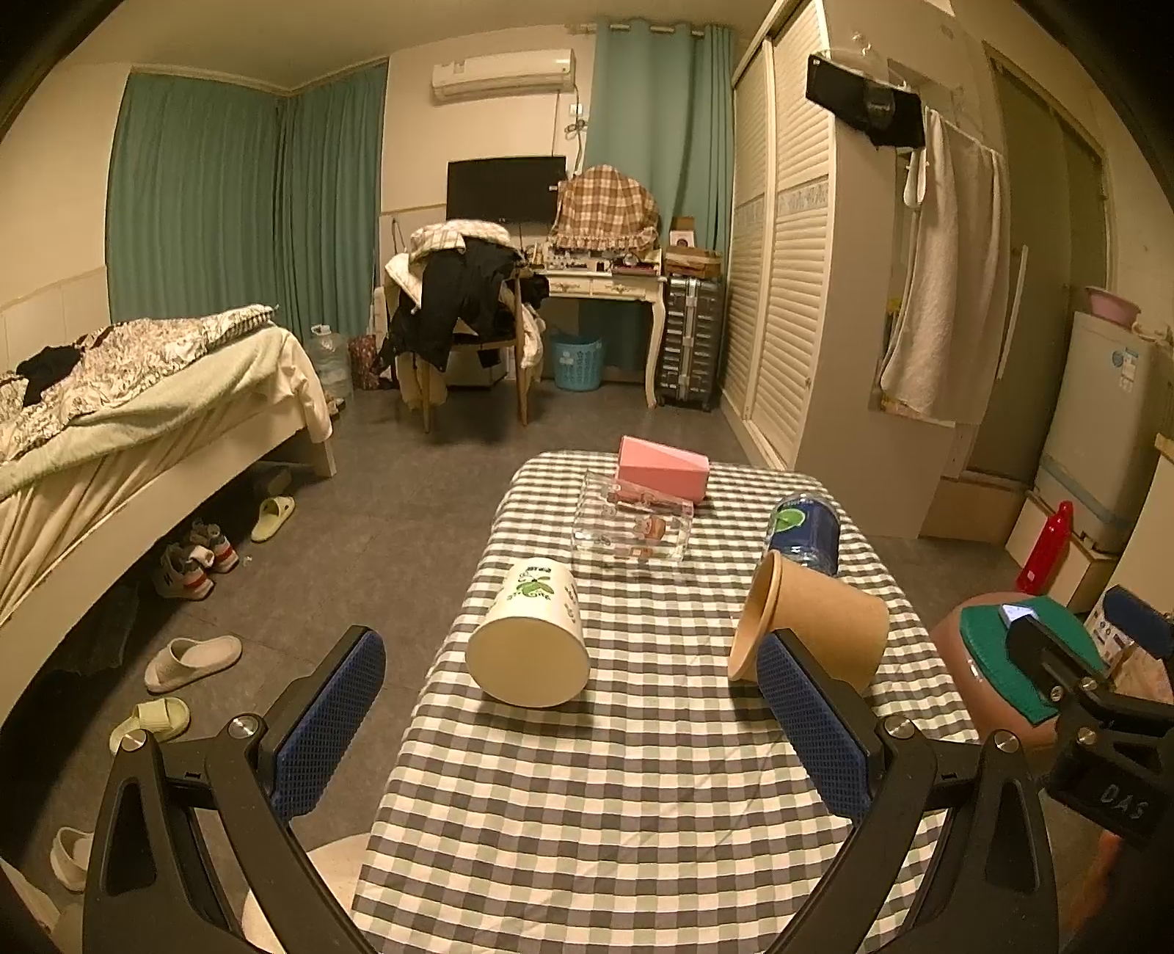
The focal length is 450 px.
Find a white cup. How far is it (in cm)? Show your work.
Pixel: (527, 657)
Endpoints: (466, 646), (581, 624)
Size in pixels = √((581 − 466)² + (646 − 624)²) = 117 px
Actual size ≈ 6.6 cm
Distance = focal length × actual size ÷ size in pixels = 450 × 6.6 ÷ 117 = 25.4 cm
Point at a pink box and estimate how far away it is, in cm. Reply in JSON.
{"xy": [674, 472], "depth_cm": 45.9}
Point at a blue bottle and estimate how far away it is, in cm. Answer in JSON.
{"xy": [805, 525], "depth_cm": 33.1}
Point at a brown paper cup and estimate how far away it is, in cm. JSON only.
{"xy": [837, 621], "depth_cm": 22.8}
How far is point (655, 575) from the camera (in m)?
0.379
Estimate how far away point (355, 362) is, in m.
2.549
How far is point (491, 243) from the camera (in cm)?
152.8
